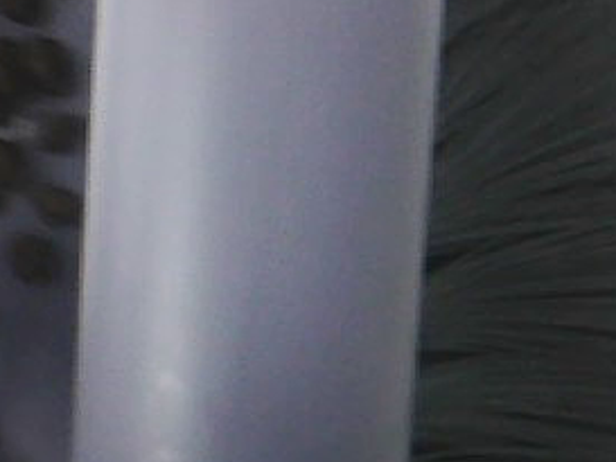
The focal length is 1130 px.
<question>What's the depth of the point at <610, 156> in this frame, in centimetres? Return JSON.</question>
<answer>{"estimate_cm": 16.9}</answer>
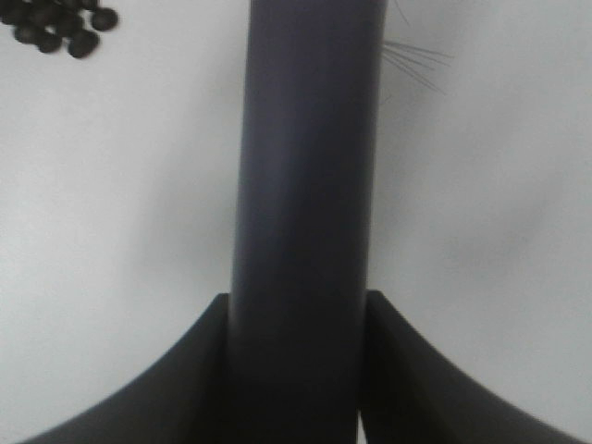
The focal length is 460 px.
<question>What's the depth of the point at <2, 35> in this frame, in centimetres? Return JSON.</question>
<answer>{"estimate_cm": 16.3}</answer>
